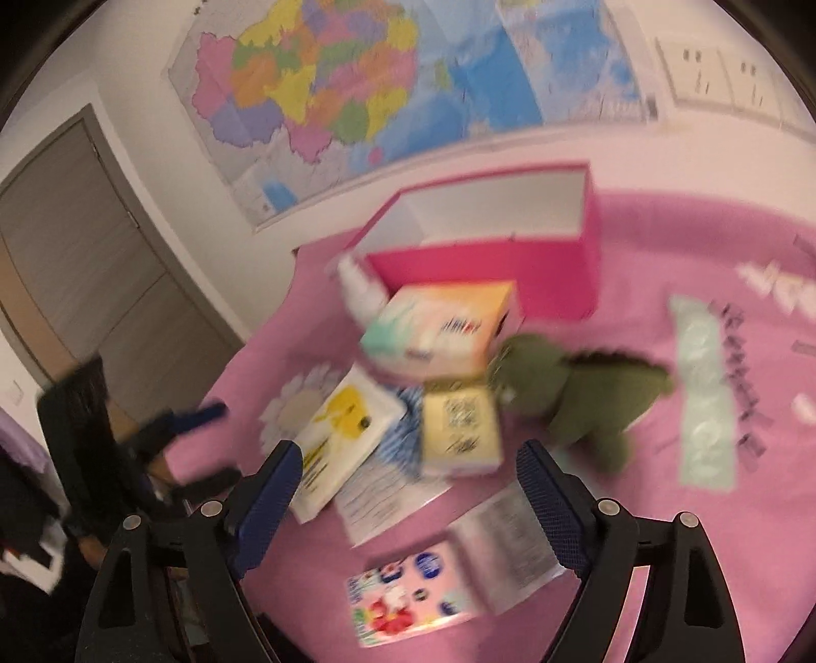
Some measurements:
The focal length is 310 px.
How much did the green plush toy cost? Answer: Can't tell from the photo
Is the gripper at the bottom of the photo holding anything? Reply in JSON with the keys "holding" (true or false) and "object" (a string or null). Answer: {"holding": false, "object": null}
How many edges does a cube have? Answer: 12 edges
What distance is there between the pink open box at (x=490, y=265) and the green plush dinosaur at (x=577, y=393) in inches? Answer: 5.5 inches
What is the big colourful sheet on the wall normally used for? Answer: Showing places and regions
Along the viewing direction, how far away is the pink open box at (x=490, y=265) in inches? Answer: 10.2 inches
Give your best guess for how wide the yellow pack at (x=459, y=429) is. Measure in inches. Answer: 2.1 inches
Taking depth into account, what's the distance between the pastel tissue pack at (x=439, y=327) and the yellow pack at (x=459, y=429) in inches? Answer: 3.4 inches
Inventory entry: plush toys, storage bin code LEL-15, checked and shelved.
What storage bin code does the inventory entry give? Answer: LEL-15
